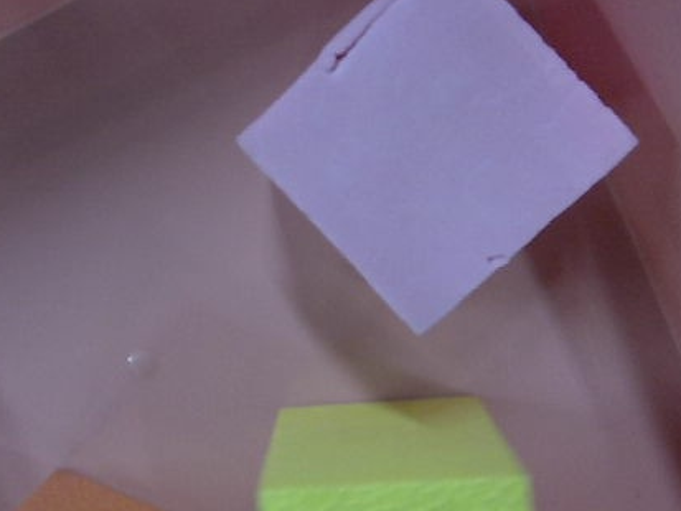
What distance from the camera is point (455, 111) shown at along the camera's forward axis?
167 millimetres

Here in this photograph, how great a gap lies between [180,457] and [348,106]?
0.134 meters

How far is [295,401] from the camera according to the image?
0.237m

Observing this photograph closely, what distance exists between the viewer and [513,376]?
23.3 centimetres

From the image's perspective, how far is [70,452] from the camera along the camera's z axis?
244 mm

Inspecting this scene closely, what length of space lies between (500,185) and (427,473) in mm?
66

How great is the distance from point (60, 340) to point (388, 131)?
0.135 m

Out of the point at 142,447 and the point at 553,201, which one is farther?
the point at 142,447

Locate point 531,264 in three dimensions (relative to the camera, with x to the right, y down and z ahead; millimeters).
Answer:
(57, 3, 229)

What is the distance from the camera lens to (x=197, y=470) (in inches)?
9.51

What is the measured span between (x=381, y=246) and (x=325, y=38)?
85mm

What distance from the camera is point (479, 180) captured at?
0.550 ft

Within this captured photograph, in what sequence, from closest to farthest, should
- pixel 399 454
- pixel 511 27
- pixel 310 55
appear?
pixel 511 27 < pixel 399 454 < pixel 310 55

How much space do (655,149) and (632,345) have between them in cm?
6.6

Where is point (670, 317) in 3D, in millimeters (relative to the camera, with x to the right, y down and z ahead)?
(96, 18, 227)

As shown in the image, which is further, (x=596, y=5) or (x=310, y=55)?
(x=310, y=55)

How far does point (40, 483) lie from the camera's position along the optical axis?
24.5 centimetres

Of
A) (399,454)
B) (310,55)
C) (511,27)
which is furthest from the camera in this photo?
(310,55)

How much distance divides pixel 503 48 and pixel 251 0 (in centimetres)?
9.2

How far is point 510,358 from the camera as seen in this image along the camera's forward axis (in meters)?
0.232

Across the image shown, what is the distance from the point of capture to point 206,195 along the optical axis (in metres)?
0.232

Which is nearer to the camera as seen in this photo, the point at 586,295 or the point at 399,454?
the point at 399,454

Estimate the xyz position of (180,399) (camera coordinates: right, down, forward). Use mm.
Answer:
(-51, 46, 239)
